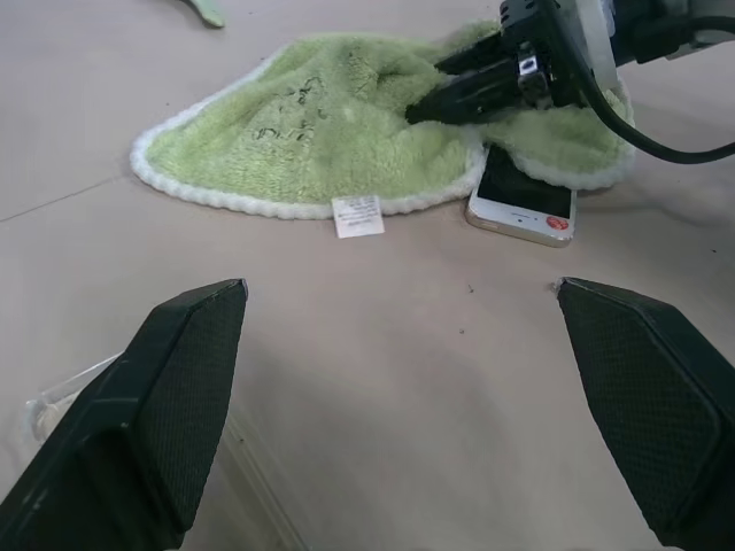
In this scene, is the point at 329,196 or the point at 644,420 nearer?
the point at 644,420

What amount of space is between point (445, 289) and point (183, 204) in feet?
0.462

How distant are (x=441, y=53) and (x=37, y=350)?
268 millimetres

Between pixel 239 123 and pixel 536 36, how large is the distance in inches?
6.84

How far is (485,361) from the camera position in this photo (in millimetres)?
178

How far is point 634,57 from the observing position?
0.227 m

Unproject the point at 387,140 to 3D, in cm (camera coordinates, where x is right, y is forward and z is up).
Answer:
(1.1, 25.7, 7.8)

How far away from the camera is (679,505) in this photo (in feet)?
0.208

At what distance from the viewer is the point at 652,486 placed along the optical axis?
0.069 metres

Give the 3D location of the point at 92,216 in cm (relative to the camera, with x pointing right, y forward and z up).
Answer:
(-14.0, 22.8, 3.1)

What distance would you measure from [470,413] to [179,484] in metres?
0.117

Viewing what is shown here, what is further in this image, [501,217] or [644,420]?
[501,217]

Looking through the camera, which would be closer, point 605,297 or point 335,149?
point 605,297

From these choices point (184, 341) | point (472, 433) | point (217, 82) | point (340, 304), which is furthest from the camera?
point (217, 82)

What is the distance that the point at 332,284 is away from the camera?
203 millimetres

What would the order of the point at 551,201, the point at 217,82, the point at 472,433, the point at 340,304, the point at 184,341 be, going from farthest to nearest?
the point at 217,82, the point at 551,201, the point at 340,304, the point at 472,433, the point at 184,341

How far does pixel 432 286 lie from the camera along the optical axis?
0.671 ft

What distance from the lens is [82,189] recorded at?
241 millimetres

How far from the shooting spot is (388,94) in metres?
0.271

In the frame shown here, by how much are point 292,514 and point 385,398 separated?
0.162 feet

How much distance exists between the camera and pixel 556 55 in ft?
0.687

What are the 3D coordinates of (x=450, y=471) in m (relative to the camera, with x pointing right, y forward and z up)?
(0.027, 0.148, -0.064)

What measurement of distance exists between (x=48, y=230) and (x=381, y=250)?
0.164 m
